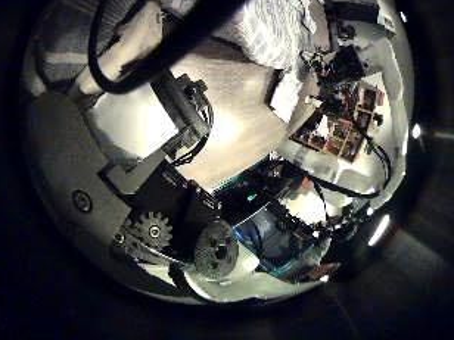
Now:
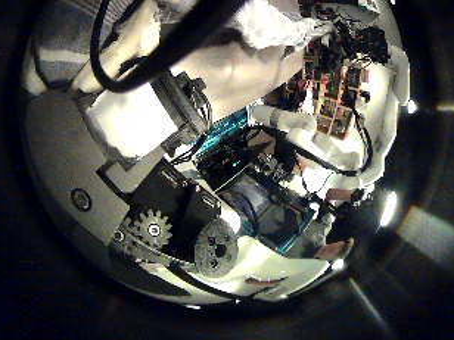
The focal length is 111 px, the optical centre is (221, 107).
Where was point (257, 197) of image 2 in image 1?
[264, 223]
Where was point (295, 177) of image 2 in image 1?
[300, 196]
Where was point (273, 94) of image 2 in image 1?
hidden
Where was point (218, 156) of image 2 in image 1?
[235, 191]
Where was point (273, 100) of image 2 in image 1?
hidden
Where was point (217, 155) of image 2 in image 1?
[234, 190]
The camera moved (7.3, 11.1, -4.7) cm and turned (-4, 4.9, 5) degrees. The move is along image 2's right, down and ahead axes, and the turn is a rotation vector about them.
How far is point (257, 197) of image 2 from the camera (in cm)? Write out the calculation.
Same point in image 1: (264, 223)
Lens distortion: too large to triangulate
Depth ≈ 59.0 cm
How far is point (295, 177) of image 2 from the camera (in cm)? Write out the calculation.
Same point in image 1: (300, 196)
Lens distortion: too large to triangulate
Depth ≈ 246.2 cm
